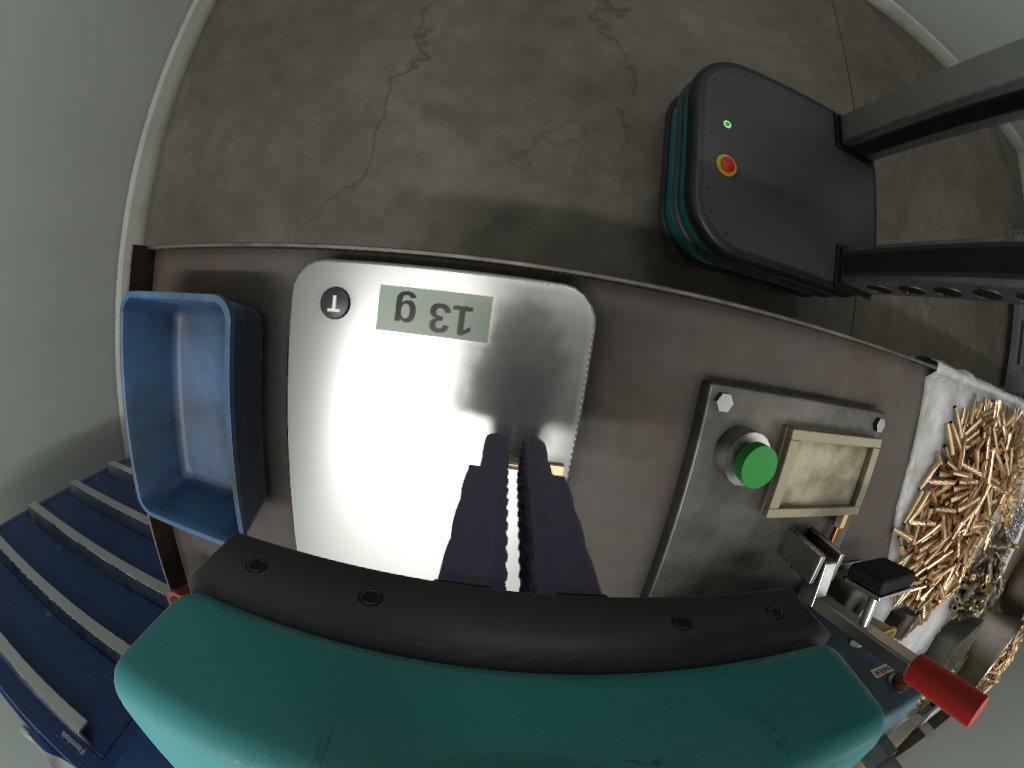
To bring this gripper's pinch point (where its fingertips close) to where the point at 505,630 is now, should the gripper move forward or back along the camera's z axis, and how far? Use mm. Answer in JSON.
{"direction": "back", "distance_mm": 144}

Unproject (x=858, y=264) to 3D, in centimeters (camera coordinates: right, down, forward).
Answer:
(73.4, -25.3, 61.7)

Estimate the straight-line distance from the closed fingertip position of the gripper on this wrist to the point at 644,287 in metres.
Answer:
0.116

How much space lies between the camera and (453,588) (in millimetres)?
70

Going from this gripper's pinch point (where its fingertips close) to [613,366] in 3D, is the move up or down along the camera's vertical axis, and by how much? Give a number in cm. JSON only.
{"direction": "up", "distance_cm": 4.7}

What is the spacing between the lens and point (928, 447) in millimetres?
247

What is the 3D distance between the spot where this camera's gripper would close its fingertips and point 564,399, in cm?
4.1

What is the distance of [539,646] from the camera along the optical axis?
58mm

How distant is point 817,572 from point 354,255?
1.174 feet

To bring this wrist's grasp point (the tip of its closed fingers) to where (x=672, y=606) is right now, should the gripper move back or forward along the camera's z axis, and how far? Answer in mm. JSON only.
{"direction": "back", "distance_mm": 135}

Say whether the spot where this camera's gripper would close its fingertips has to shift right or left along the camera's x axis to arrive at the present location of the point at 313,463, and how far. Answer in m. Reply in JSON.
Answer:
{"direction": "left", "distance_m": 0.119}

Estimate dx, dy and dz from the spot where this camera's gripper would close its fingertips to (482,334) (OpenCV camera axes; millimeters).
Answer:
(-16, -63, 3)

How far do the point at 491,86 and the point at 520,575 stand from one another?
110.9cm

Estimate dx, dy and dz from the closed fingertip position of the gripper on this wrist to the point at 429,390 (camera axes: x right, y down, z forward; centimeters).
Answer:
(-4.4, -3.4, 0.8)

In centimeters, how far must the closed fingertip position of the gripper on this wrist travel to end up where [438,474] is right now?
4.7

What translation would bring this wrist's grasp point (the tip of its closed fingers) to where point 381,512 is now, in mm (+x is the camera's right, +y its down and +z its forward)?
(-78, 39, 22)

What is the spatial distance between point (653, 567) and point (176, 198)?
1.497m

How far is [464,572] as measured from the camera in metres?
0.090

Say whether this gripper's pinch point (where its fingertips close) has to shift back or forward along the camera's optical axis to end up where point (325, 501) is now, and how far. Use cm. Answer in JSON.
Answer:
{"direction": "forward", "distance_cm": 2.1}

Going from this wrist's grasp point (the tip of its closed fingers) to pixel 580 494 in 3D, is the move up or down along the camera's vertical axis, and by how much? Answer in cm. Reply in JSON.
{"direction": "down", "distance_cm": 3.1}
